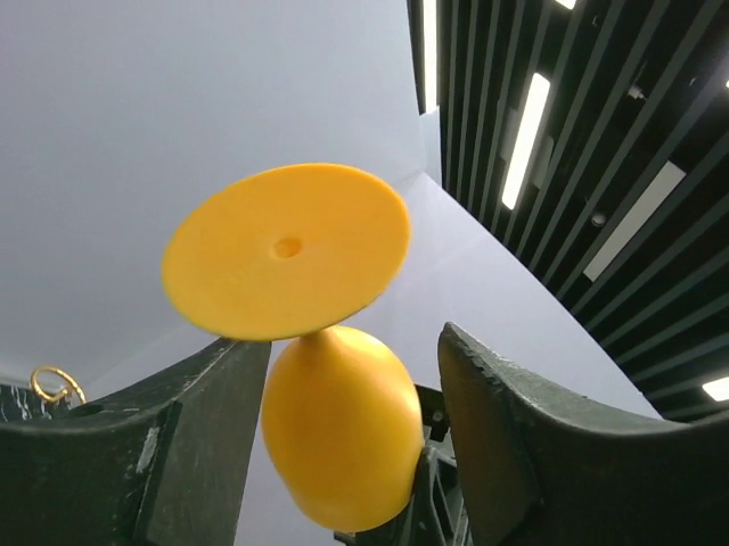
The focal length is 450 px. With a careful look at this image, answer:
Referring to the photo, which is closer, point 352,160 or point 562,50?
point 352,160

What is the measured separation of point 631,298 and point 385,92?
8.284 feet

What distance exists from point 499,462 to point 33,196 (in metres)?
0.74

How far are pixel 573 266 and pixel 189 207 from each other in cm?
294.8

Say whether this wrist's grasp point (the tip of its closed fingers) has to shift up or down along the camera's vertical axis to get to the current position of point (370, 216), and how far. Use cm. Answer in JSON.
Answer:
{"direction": "up", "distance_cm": 3.6}

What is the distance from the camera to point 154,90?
0.61 metres

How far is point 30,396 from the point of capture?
847 mm

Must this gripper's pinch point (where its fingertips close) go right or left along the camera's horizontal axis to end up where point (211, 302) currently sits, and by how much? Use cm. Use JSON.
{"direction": "left", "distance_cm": 3.5}

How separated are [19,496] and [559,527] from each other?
70mm

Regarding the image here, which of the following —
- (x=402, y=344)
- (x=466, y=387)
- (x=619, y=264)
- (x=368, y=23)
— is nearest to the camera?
(x=466, y=387)

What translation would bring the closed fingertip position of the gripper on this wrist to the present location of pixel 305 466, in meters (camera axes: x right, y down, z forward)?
(-0.019, 0.060, 0.034)

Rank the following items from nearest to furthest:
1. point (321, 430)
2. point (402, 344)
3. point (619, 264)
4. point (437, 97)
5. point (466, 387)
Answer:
1. point (466, 387)
2. point (321, 430)
3. point (402, 344)
4. point (619, 264)
5. point (437, 97)

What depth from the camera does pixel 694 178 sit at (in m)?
1.89

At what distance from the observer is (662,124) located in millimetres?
1899

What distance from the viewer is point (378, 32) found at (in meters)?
0.75

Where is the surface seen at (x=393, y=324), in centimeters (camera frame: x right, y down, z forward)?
(7.6, 9.9, 91.2)

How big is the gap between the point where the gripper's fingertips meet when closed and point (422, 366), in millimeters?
740

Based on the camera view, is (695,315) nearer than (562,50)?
No

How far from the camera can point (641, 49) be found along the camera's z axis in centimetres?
177.3

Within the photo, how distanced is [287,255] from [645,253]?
280.4cm

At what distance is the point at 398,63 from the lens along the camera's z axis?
0.82 metres

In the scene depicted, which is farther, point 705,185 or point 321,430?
point 705,185

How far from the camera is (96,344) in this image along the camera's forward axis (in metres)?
0.93

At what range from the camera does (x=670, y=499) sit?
0.04 meters

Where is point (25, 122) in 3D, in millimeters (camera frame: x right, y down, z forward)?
(-413, -193, 550)

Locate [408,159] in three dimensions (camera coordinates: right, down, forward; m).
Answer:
(0.122, -0.274, 1.049)

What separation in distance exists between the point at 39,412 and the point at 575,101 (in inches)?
97.20
